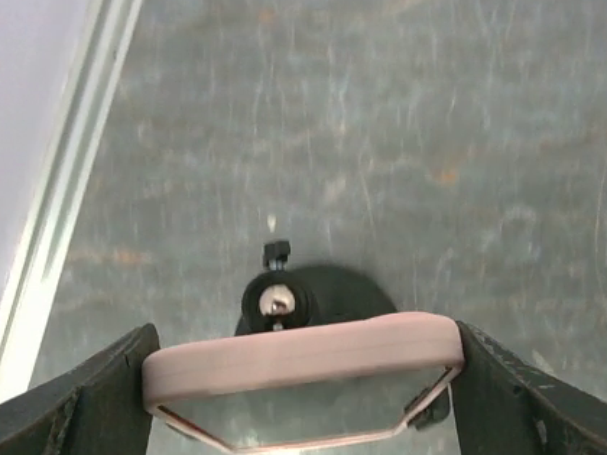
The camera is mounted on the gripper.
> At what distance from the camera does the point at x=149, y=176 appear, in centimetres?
43.3 centimetres
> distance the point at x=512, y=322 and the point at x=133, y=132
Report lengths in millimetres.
310 millimetres
